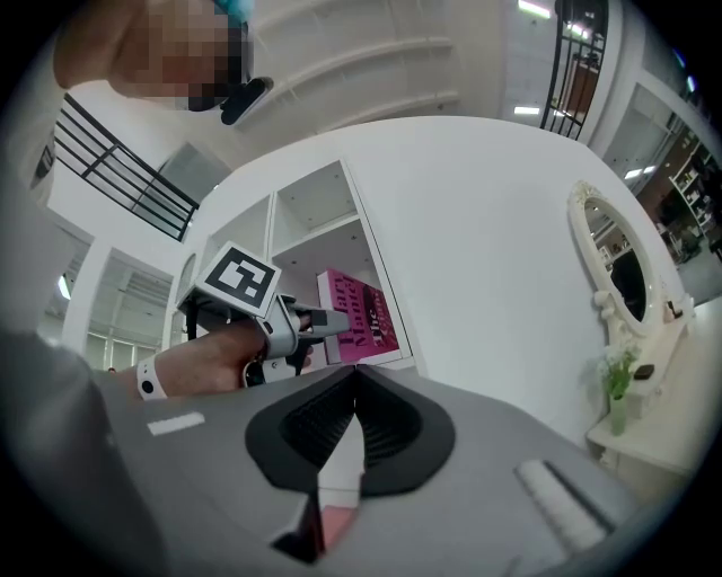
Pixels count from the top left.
Input: What's the z-distance of the book from the camera? I need it in inches. No need to be exact. Don't use digits. Don't guess: give "None" if it isn't shown.
Output: Thirteen inches.
Input: I want to know how far the point at (469, 312) is from the camera. I need it in inches. No need to be exact. Don't use digits.
Output: Seventeen inches.
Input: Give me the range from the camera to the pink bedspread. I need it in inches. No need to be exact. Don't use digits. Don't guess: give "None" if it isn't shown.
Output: None
Input: How far is the point at (289, 194) away from the point at (411, 298)? I need it in inches. No need to be exact. Don't use digits.
Output: Twenty-two inches.
